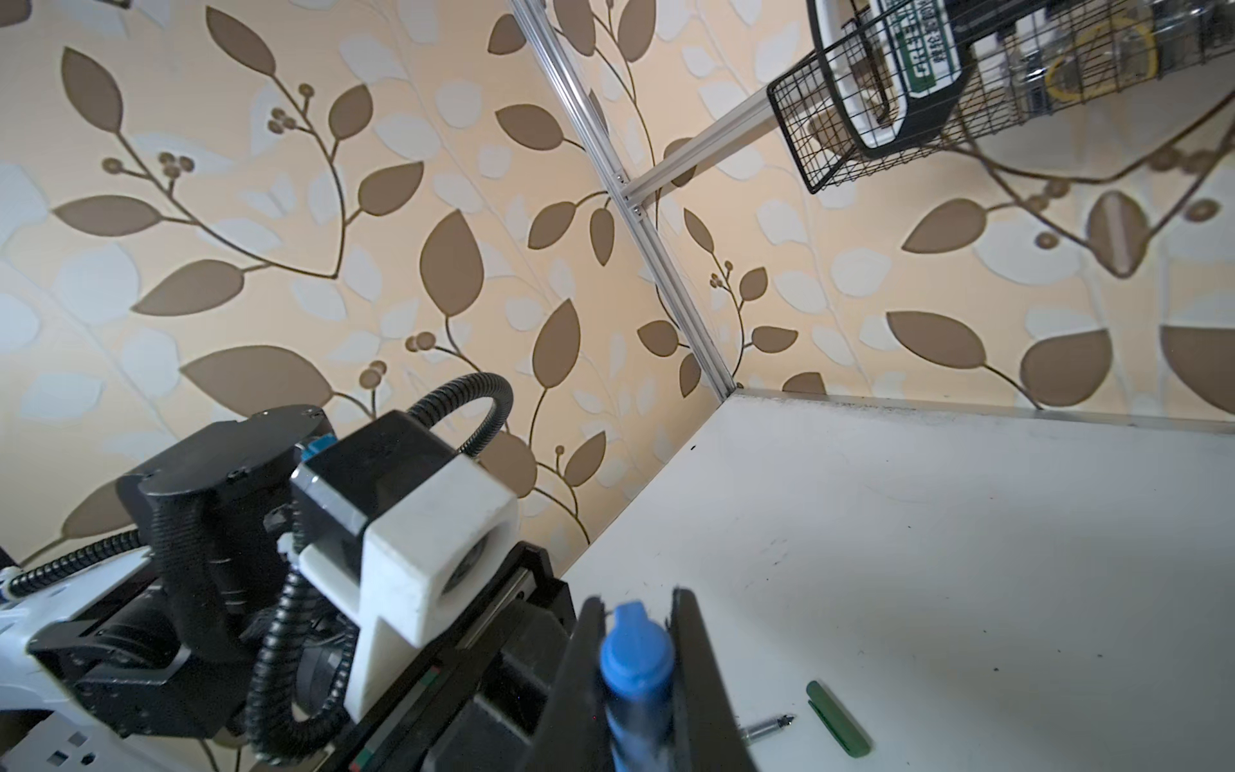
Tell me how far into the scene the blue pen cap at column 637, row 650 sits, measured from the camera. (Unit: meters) 0.071 meters
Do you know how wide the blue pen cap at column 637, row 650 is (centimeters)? 1.2 centimeters
